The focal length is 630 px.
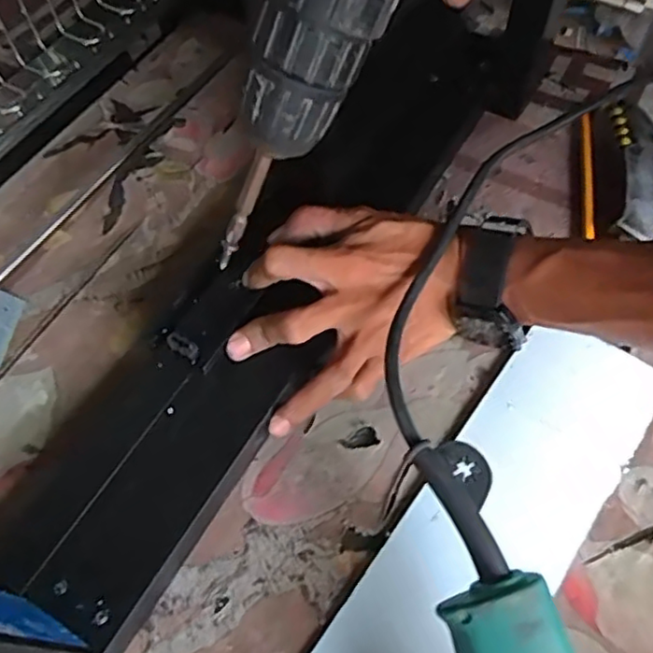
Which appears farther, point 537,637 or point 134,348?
point 134,348

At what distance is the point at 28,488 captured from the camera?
1.106ft

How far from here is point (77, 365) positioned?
1.255 ft

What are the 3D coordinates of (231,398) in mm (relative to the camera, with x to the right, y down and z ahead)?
(-52, 39, 342)

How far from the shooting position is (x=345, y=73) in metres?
0.213

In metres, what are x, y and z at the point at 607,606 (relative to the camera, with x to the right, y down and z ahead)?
(0.137, 0.137, 0.309)

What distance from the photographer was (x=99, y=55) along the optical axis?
47.4 cm

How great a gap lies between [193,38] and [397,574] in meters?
0.450

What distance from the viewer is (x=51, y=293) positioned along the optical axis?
0.406 metres

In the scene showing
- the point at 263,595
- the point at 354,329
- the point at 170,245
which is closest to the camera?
the point at 263,595

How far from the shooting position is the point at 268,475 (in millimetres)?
347

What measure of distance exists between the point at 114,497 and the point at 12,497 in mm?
63

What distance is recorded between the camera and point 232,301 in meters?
0.366

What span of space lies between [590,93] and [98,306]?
39.8 centimetres

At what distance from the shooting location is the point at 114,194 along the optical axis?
0.445m

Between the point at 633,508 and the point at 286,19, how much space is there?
291mm

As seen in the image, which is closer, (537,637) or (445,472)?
(537,637)

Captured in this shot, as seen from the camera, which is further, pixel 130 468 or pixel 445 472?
pixel 130 468

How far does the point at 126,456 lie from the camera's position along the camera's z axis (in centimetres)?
32.7

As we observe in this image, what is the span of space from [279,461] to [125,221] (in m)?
0.204

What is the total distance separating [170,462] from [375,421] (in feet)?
0.373

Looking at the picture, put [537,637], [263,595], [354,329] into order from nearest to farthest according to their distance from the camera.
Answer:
[537,637] → [263,595] → [354,329]

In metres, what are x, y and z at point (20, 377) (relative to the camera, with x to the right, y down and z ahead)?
(-0.184, 0.031, 0.379)
